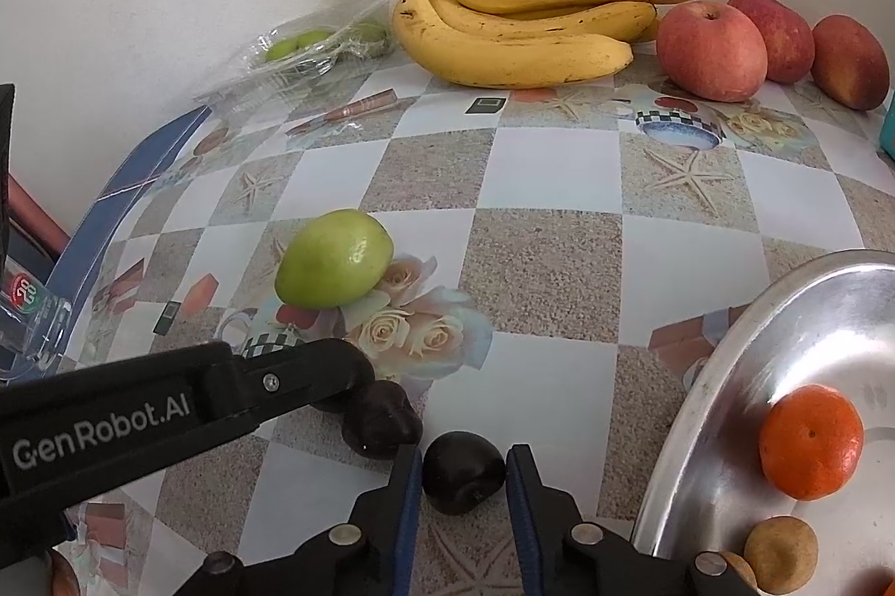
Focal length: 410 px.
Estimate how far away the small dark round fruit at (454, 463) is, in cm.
12.8
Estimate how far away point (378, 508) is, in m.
0.089
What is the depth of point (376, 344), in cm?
17.1
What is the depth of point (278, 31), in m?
0.325
